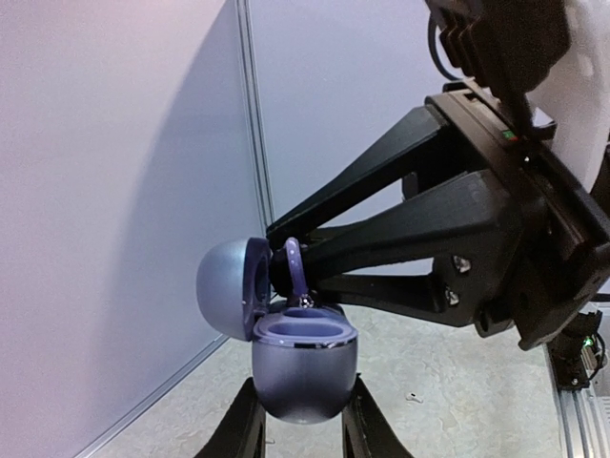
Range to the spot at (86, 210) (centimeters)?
45.7 centimeters

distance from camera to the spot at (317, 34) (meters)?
0.720 meters

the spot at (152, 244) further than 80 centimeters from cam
no

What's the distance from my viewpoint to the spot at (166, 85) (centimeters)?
59.2 centimeters

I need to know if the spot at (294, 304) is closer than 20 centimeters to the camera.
yes

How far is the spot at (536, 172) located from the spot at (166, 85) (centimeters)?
67.9 centimeters

